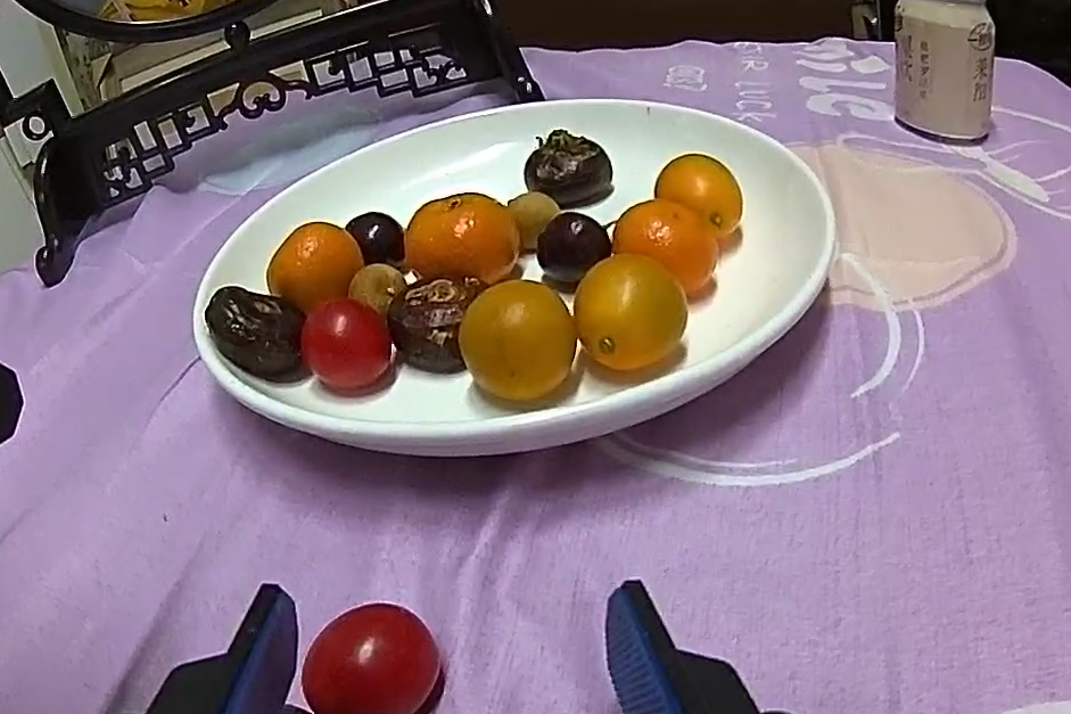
### Reading the photo right to left like a line of Arabic text, do you come to the pale drink can @ (942, 24) before or after the photo's centre?
before

### Suppose the picture is shown in a mirror. Does the red tomato @ (373, 662) then appear on the left?
no

### A point further along the ray from the red tomato @ (373, 662) past the pale drink can @ (942, 24) lies on which side of the pale drink can @ (942, 24), right or left?
right

### If the robot turned its wrist camera as little as possible so that the white plate @ (779, 261) just slipped out of view, would it turn right or left?
left

### If the cherry tomato @ (342, 338) were knocked straight sideways toward the farther of the photo's left and right edges, which edge would it head for, right or left?
right

